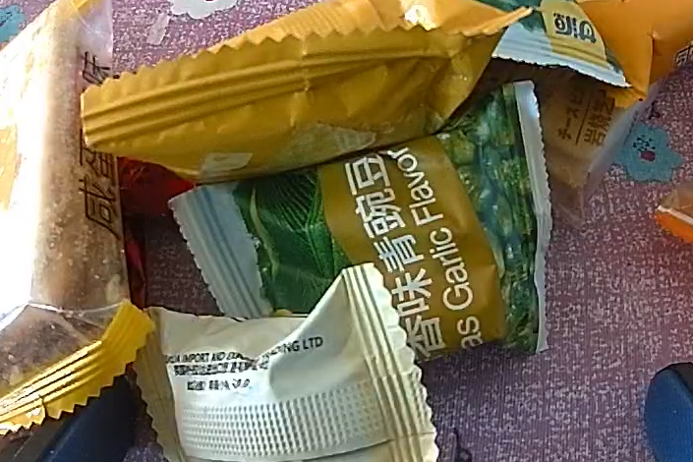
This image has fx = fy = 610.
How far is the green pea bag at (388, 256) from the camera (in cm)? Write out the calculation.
Real size: about 3.6 cm
Edge pixels: (355, 156), (422, 358)
Apparent size = sqrt((422 - 355)^2 + (358 - 156)^2) = 213 px
Distance = focal length * real size / apparent size = 610 * 3.6 / 213 = 10.3 cm
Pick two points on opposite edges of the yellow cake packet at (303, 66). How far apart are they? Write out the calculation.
Real size: about 2.5 cm
Edge pixels: (290, 14), (329, 160)
Apparent size = sqrt((329 - 290)^2 + (160 - 14)^2) = 151 px
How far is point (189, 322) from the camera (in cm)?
9.5
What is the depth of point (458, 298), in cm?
9.7
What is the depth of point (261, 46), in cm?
8.8
